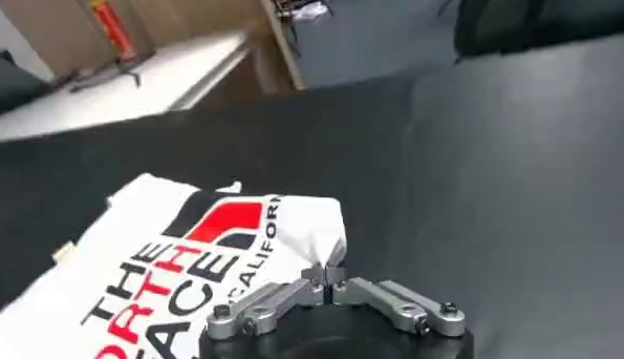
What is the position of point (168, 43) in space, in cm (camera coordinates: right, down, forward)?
(-61.5, -57.9, 145.9)

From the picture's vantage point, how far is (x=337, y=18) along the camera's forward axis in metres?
3.91

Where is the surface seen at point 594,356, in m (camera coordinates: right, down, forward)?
(0.131, 0.082, 0.157)

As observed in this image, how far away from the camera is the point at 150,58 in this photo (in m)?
1.44

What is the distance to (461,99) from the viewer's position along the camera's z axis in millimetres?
356

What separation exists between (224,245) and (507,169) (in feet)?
0.74

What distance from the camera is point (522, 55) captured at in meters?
0.37

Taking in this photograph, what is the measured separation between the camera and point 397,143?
0.34 m

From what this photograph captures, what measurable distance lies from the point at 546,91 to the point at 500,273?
0.20 metres

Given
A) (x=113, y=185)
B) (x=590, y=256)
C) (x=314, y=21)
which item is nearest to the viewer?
(x=590, y=256)

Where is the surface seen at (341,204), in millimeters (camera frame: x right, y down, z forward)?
(26, 22, 302)

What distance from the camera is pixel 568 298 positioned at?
0.586ft

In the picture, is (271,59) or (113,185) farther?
(271,59)

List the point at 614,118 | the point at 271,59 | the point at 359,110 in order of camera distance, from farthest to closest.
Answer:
the point at 271,59 → the point at 359,110 → the point at 614,118

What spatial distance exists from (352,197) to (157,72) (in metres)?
1.06

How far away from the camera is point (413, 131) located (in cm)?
34.5

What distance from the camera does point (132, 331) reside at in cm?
23.0

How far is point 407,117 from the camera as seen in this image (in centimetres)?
37.0

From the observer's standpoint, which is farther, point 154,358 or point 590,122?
point 590,122

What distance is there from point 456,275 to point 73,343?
0.27 m

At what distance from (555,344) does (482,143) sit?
17.3cm

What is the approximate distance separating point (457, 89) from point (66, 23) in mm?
1843

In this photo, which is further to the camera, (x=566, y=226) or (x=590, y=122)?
(x=590, y=122)
